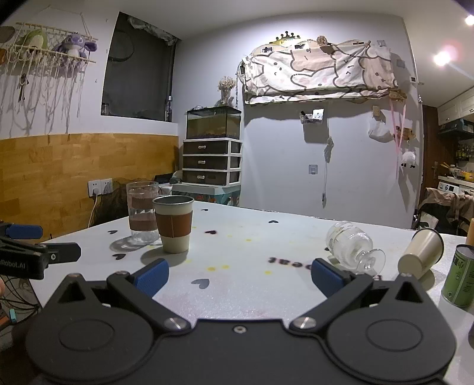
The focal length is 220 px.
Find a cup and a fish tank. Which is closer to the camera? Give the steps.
Cup: pixel (173, 210), depth ≈ 39.0 cm
Fish tank: pixel (213, 122), depth ≈ 126.7 cm
Depths: 39.0 < 126.7
Answer: cup
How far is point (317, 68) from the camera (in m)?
1.061
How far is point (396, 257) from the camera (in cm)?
38.5
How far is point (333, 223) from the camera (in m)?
0.634
